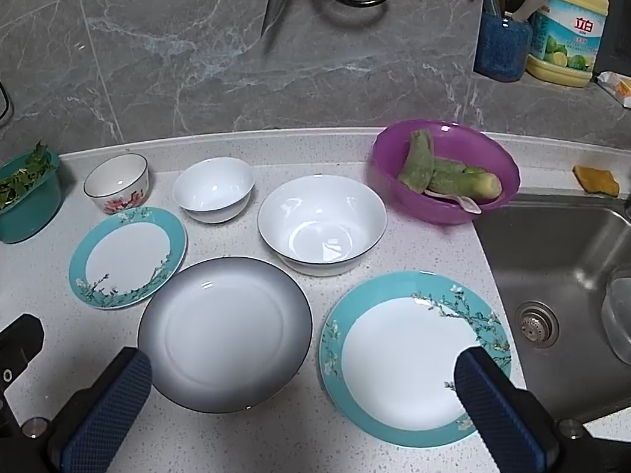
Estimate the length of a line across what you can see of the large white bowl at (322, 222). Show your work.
Actual span ≈ 14.2 cm
Opposite edges: (283, 259), (360, 183)
Span in the image = √((360 - 283)² + (259 - 183)²) = 108 px
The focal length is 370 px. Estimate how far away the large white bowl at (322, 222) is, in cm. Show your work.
Distance from the camera = focal length · actual span / span in the image = 370 · 14.2 / 108 = 48.6 cm
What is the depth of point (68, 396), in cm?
34.0
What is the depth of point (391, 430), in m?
0.307
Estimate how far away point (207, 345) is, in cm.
38.6
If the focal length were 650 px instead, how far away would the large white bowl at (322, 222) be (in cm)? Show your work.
Distance from the camera = focal length · actual span / span in the image = 650 · 14.2 / 108 = 85.5 cm
